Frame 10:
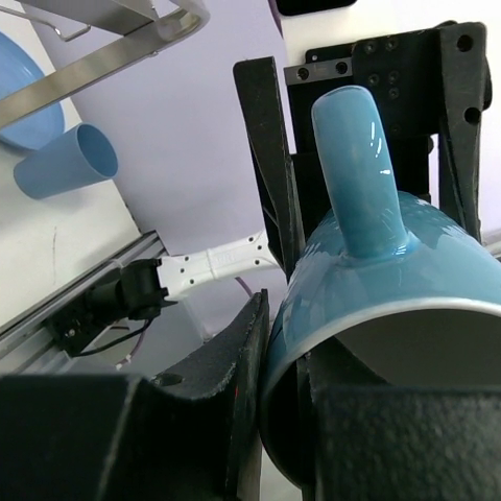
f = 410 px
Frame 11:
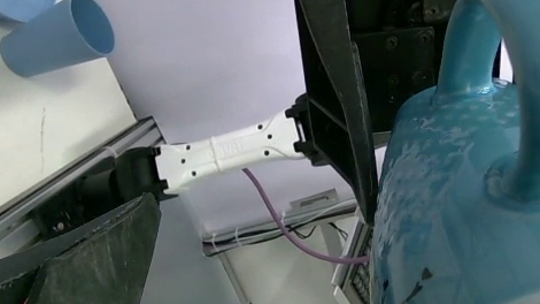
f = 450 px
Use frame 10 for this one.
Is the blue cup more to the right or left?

left

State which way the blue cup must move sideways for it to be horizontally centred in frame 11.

right

